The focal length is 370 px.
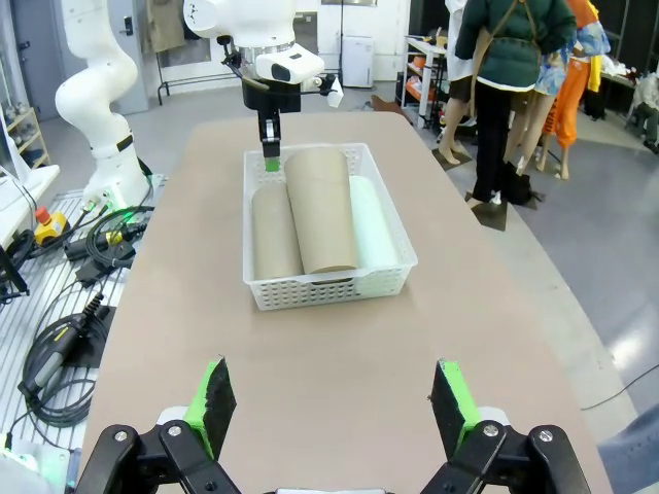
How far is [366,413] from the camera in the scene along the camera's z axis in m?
0.383

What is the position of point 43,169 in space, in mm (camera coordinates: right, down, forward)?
(-989, -312, 992)

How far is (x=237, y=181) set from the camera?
2.367 feet

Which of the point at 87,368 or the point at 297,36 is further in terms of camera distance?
the point at 297,36

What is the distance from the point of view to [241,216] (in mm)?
636

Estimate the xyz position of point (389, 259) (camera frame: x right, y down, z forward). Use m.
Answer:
(0.077, 0.000, 0.478)

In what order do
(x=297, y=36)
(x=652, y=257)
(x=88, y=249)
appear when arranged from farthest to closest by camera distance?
(x=297, y=36) → (x=652, y=257) → (x=88, y=249)

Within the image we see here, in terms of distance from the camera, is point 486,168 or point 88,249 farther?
point 486,168

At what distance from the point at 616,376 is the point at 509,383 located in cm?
141.4

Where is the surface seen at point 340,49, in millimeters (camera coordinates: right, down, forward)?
(105, -2219, 3524)

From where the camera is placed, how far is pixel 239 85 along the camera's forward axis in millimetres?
3829

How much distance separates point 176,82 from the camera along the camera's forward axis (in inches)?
144.72

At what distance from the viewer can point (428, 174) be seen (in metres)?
0.747

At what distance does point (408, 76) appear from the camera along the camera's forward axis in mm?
3226

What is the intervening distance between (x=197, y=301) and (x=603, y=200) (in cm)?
301.6

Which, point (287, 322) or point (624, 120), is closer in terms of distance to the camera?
point (287, 322)

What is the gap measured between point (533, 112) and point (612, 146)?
2.327 meters

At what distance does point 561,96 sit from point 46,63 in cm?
549.3

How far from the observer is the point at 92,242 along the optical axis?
0.744 m

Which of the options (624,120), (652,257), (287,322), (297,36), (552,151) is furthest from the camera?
(624,120)

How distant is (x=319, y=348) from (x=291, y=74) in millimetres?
353

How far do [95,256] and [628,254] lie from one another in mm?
2729

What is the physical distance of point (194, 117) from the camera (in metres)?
3.234
